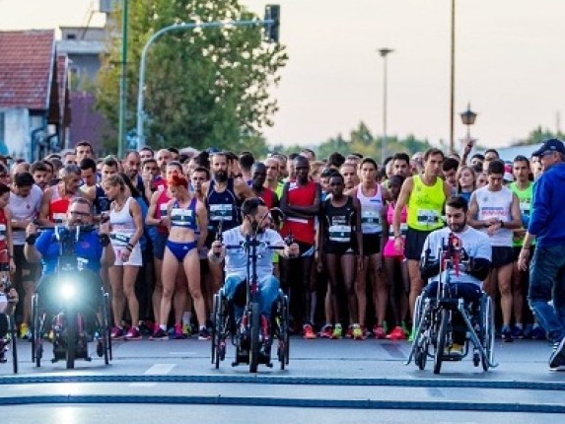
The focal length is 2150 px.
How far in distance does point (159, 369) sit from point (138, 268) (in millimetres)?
5674

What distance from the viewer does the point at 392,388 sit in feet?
57.3

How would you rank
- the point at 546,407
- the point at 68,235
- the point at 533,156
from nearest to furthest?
the point at 546,407 → the point at 68,235 → the point at 533,156

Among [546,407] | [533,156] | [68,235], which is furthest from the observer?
[533,156]

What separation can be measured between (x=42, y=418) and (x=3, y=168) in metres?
10.0

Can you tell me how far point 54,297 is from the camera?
1938 cm

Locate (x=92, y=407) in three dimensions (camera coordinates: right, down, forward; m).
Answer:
(-1.36, 1.40, 15.36)

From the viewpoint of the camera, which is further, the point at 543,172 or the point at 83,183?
the point at 83,183

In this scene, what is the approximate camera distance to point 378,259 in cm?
2499

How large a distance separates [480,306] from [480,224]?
16.8 feet

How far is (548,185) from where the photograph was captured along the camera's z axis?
19822 millimetres

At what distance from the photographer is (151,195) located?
82.8 feet

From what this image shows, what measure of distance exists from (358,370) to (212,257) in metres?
1.98

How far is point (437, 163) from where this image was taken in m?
24.1

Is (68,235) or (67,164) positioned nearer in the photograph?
(68,235)

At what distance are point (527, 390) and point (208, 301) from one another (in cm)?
831

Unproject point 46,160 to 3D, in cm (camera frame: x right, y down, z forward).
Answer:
(-289, -63, 2637)

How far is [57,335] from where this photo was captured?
63.9ft

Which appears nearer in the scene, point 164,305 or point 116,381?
point 116,381

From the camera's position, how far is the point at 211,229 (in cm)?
2459

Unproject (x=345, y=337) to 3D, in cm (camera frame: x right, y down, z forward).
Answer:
(73, 146, 2504)

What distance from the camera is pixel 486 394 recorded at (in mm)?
16826

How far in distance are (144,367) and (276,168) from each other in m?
6.43
